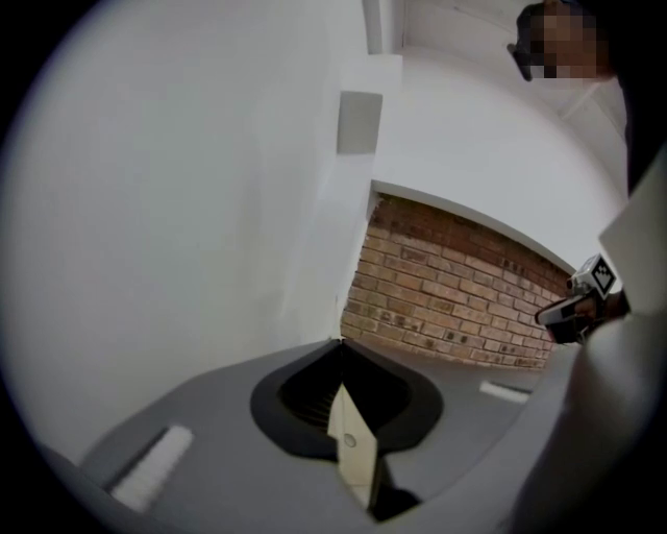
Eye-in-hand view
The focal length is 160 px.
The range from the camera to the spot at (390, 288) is 66.1 centimetres.
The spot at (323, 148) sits 43.7 centimetres from the camera.
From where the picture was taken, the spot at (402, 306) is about 64.4 centimetres away.
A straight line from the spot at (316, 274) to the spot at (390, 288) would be 34.2 centimetres long.
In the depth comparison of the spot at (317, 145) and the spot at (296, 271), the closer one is the spot at (317, 145).
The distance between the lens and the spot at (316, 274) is 51.4 centimetres.
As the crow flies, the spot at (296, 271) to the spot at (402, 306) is 46.9 centimetres.
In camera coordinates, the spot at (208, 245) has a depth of 20.9 centimetres.
